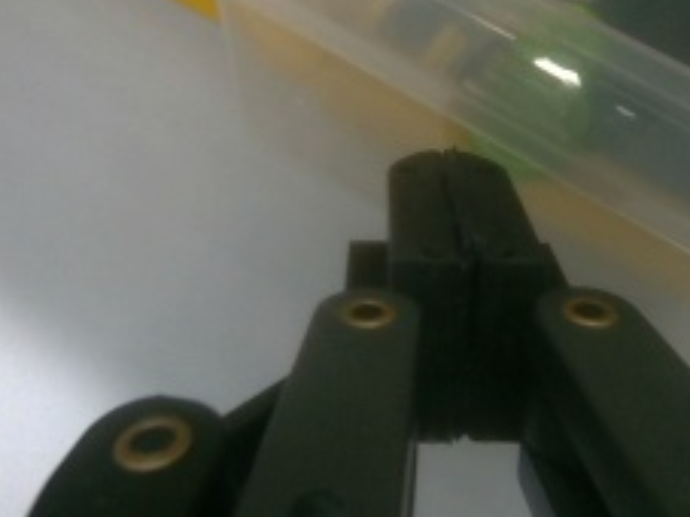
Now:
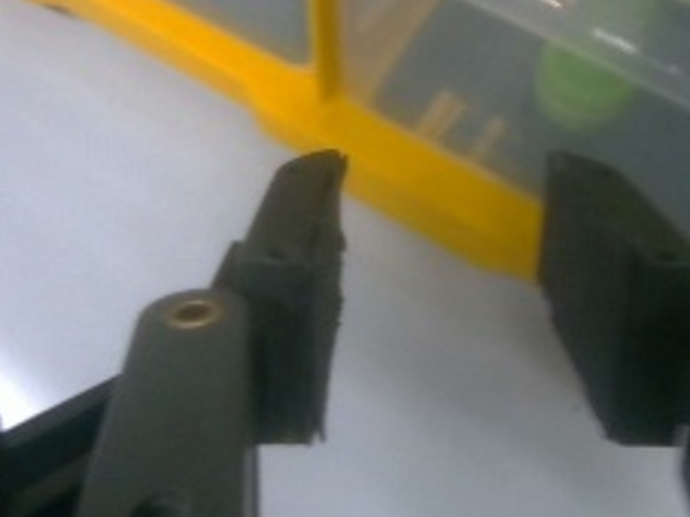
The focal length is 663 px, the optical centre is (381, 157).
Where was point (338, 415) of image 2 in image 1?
hidden
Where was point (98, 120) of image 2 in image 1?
[86, 47]
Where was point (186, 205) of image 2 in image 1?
[180, 135]
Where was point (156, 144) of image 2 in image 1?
[148, 73]
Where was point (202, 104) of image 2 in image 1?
[195, 35]
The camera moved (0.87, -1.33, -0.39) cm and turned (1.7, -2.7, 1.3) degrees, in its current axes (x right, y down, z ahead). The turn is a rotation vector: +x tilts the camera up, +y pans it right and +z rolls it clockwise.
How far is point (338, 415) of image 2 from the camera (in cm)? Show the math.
Match in image 1: hidden, so can't triangulate
Depth ~ 16.0 cm
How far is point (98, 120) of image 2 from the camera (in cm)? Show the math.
Match in image 1: (86, 47)
Lens distortion: small
With the camera's turn undone = (86, 47) rotated by (-1.7, 2.7, -1.3) degrees = (122, 75)
Shift in y = 75 - 120 = -45 px
Pixels from centre = 75 - 157 = -82 px
Depth = (focal length * move down - pixels from centre * move ahead) / shift = (663 * (-1.33) - (-82) * (-0.39)) / (-45) = (-881.79 - 31.98) / (-45) = -913.77 / (-45) = 20.3 cm
